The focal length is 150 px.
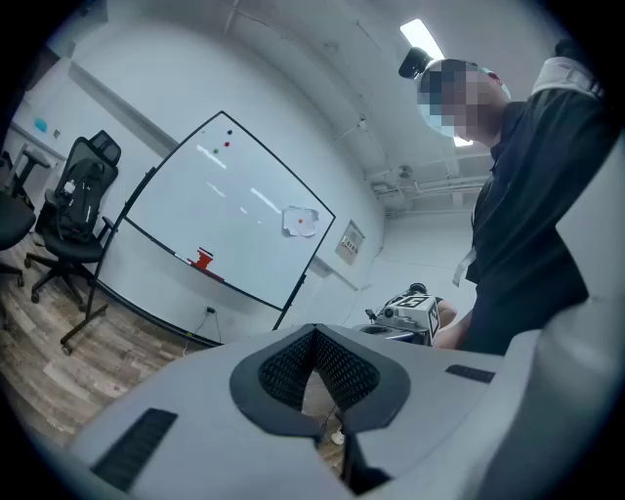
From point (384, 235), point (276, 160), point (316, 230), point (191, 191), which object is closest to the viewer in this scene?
point (191, 191)

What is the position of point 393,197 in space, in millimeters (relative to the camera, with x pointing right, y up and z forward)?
(1259, 833, 2020)

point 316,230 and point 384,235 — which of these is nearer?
point 316,230

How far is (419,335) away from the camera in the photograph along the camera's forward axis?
0.170 meters

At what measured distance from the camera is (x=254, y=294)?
0.944 meters

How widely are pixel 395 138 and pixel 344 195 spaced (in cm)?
98.9

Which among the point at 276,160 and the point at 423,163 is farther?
the point at 423,163

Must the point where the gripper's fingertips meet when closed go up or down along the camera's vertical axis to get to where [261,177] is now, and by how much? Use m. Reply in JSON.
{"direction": "up", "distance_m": 0.549}

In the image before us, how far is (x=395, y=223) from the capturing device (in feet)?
7.303

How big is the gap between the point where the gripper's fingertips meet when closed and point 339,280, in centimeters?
205.8

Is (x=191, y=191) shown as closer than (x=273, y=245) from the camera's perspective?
Yes

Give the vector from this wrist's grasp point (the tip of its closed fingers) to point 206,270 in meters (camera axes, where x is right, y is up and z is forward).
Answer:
(-0.617, -0.053, 0.641)

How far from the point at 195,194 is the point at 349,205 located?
187.2cm

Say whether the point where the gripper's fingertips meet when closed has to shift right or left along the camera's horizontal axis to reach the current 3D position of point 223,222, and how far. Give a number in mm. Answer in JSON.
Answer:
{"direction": "left", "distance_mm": 527}

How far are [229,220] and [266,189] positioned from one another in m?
0.314

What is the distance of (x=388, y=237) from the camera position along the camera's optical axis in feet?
7.164

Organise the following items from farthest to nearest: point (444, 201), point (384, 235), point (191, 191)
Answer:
point (384, 235) → point (444, 201) → point (191, 191)

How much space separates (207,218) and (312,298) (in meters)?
1.493

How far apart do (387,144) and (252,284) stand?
2063 millimetres

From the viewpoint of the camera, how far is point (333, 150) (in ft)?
5.870

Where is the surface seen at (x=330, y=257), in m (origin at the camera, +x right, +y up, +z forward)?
(0.255, -0.074, 1.920)

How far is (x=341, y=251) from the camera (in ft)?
6.660

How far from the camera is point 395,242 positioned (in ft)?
6.749

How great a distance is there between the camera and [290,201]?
104.3cm

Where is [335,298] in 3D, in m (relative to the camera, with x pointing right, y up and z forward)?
(0.355, -0.684, 2.084)

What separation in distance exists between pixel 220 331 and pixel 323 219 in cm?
149.6

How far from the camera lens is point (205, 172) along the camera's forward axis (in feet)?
2.229
